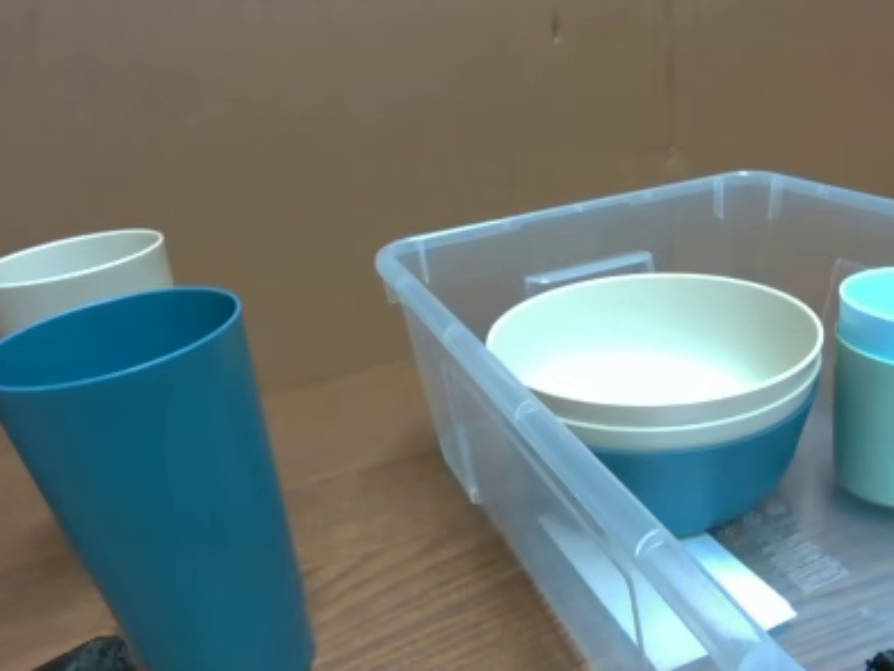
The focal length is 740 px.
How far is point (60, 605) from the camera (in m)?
0.39
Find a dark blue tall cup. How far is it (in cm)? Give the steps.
Position in the image: (147, 503)
Edges: (72, 544), (266, 428)
Size in the image = √((266 − 72)² + (544 − 428)²) = 226 px
True size ≈ 7.8 cm
Distance = focal length × true size ÷ size in the image = 740 × 7.8 ÷ 226 = 25.5 cm
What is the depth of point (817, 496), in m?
0.40
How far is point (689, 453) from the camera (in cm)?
32.4
